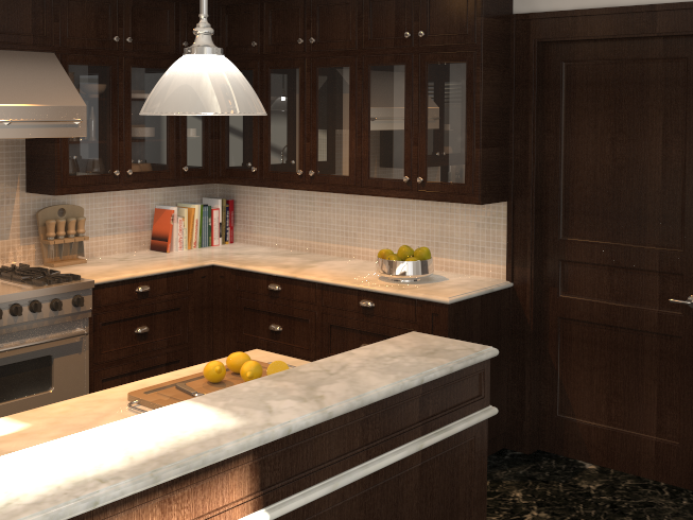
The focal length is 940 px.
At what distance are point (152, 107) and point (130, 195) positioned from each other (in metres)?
3.80

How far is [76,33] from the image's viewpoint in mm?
5110

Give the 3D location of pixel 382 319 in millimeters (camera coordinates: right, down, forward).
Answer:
(185, 305, 4921)

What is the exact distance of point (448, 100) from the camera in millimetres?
4861

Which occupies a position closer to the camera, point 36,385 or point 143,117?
point 36,385

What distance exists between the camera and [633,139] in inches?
184

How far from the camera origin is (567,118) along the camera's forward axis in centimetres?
487

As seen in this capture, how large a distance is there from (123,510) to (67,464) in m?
0.17

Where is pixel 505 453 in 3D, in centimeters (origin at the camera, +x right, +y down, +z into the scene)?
(84, 102, 516)

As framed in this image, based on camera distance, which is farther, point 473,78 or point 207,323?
point 207,323

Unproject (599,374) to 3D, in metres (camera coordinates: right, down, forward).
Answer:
(1.30, 0.58, 4.96)

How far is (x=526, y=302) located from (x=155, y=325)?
2087mm

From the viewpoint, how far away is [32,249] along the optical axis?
5.40 meters

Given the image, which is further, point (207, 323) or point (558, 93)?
point (207, 323)

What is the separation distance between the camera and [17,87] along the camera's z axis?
464 centimetres

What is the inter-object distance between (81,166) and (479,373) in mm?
3124

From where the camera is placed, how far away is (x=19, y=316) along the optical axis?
183 inches

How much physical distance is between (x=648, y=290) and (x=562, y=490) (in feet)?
3.47

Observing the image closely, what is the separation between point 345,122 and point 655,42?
1.73 m

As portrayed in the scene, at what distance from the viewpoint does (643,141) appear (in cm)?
464

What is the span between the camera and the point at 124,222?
589cm

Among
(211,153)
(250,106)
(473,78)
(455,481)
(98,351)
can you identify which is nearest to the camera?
(250,106)

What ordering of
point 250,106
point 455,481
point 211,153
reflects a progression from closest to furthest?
point 250,106
point 455,481
point 211,153
